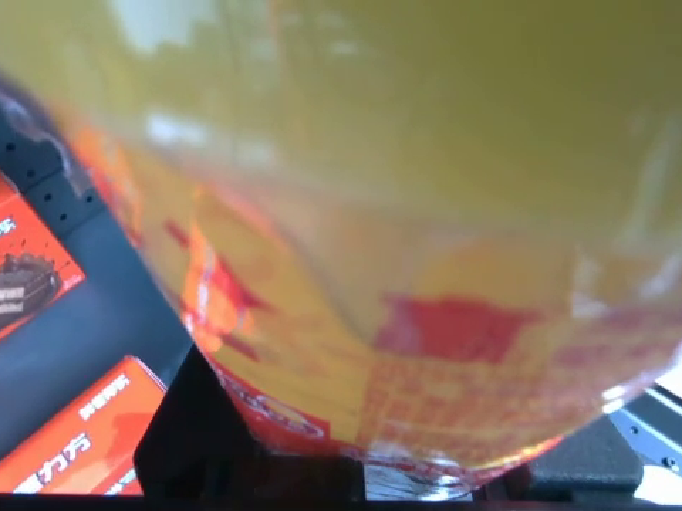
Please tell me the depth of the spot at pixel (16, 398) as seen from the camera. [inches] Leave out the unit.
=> 11.3
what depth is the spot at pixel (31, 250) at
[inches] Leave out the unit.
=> 11.3
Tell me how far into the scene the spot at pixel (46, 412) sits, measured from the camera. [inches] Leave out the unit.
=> 11.1
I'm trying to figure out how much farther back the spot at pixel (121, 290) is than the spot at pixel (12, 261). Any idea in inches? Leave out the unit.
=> 2.2
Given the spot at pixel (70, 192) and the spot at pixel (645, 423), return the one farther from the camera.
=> spot at pixel (645, 423)
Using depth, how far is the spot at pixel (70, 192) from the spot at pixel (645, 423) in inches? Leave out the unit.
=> 20.5
